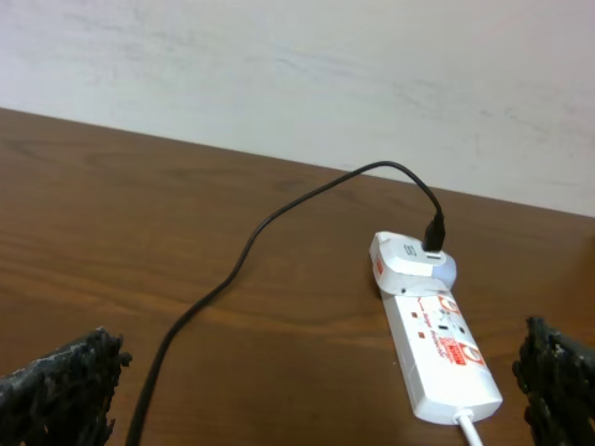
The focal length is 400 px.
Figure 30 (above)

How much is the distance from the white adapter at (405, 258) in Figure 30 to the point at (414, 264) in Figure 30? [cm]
1 cm
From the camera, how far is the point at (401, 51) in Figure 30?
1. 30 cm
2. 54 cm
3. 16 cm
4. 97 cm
2
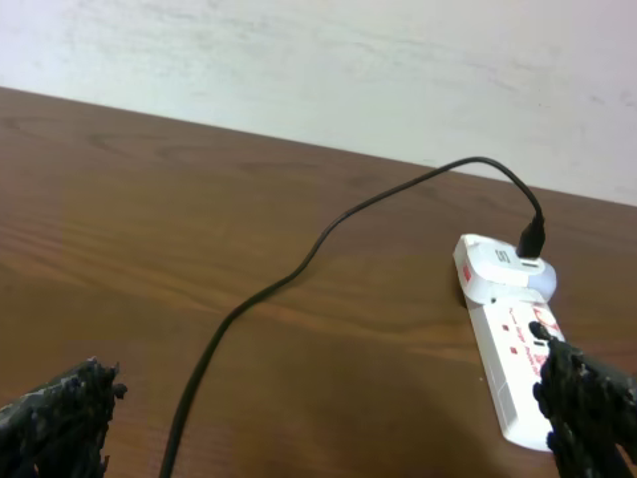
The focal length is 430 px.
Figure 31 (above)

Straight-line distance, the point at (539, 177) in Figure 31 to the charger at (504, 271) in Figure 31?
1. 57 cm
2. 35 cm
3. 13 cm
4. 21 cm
2
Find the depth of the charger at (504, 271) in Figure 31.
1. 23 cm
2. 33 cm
2
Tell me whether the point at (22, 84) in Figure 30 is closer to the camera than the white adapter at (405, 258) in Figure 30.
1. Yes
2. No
2
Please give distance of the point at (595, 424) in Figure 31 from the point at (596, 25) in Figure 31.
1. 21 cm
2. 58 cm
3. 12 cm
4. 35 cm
2
